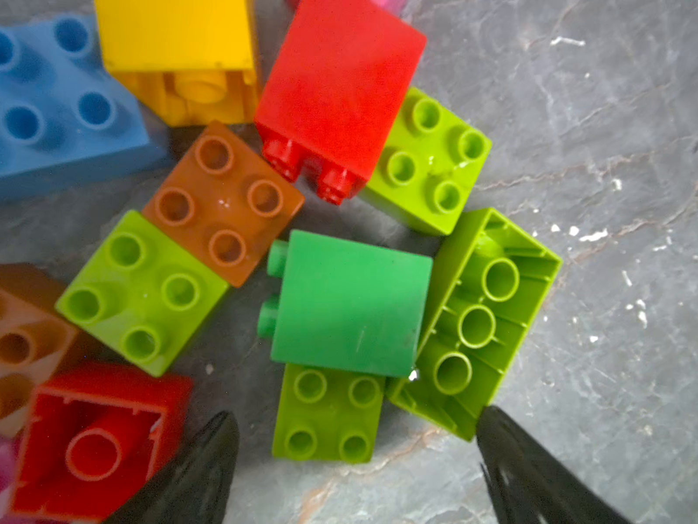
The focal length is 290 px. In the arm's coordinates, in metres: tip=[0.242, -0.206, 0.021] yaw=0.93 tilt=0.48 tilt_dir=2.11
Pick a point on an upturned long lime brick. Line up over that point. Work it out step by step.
Upturned long lime brick: pixel (481, 318)
Spot straight below the gripper: (354, 430)
Error right in the image ≈ 0.041 m
Error up in the image ≈ 0.034 m
Image right, in the arm's axes = (cos(yaw), sin(yaw)) = (cos(0.93), sin(0.93)) = (0.598, 0.802)
Image up, in the arm's axes = (-sin(yaw), cos(yaw)) = (-0.802, 0.598)
Move = error right · image right + error up · image up = 0.041 · (0.598, 0.802) + 0.034 · (-0.802, 0.598) = (-0.003, 0.053) m
Goal = tip + move = (0.242, -0.206) + (-0.003, 0.053) = (0.239, -0.153) m
Distance to move = √((-0.003)² + 0.053²) = 0.053 m
Lined up before moving (within 0.02 m)? 0.053 ≥ 0.02, so no
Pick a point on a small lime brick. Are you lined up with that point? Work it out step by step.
Small lime brick: pixel (327, 415)
Spot straight below the gripper: (354, 430)
Error right in the image ≈ -0.009 m
Error up in the image ≈ 0.009 m
Image right, in the arm's axes = (cos(yaw), sin(yaw)) = (cos(0.93), sin(0.93)) = (0.598, 0.802)
Image up, in the arm's axes = (-sin(yaw), cos(yaw)) = (-0.802, 0.598)
Move = error right · image right + error up · image up = -0.009 · (0.598, 0.802) + 0.009 · (-0.802, 0.598) = (-0.013, -0.002) m
Goal = tip + move = (0.242, -0.206) + (-0.013, -0.002) = (0.229, -0.208) m
Distance to move = √((-0.013)² + (-0.002)²) = 0.013 m
Lined up (within 0.02 m)? 0.013 < 0.02, so yes
